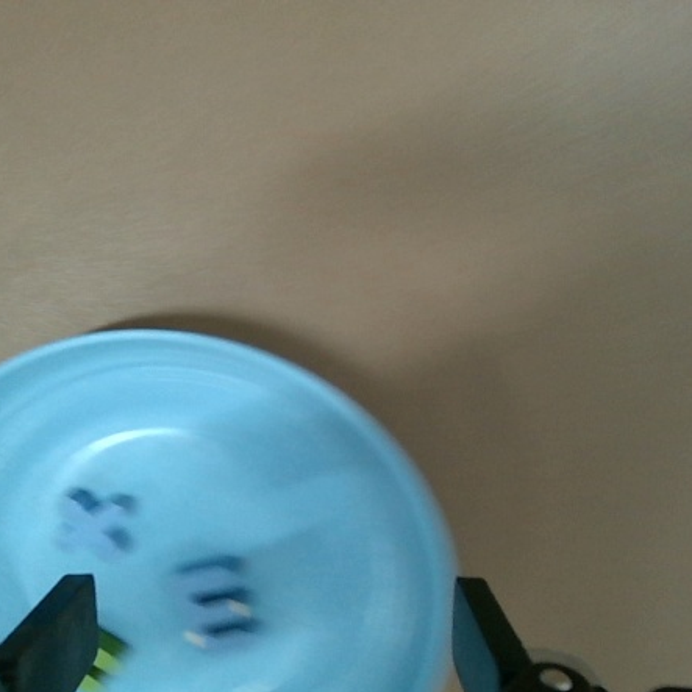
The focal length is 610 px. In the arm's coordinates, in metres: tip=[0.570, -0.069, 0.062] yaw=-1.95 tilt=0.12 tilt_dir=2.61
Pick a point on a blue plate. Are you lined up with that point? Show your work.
Blue plate: pixel (261, 538)
Spot straight below the gripper: (287, 516)
Gap right in the picture ≈ -0.010 m
Gap up in the picture ≈ -0.009 m
Picture right, in the arm's axes = (cos(yaw), sin(yaw)) = (cos(-1.95), sin(-1.95)) = (-0.370, -0.929)
Picture up, in the arm's axes = (-sin(yaw), cos(yaw)) = (0.929, -0.370)
Move = gap right · picture right + gap up · picture up = -0.010 · (-0.370, -0.929) + (-0.009) · (0.929, -0.370) = (-0.005, 0.013) m
Goal = tip + move = (0.570, -0.069) + (-0.005, 0.013) = (0.565, -0.056) m
Distance to move = √((-0.005)² + 0.013²) = 0.014 m
Lined up (within 0.02 m)? 0.014 < 0.02, so yes
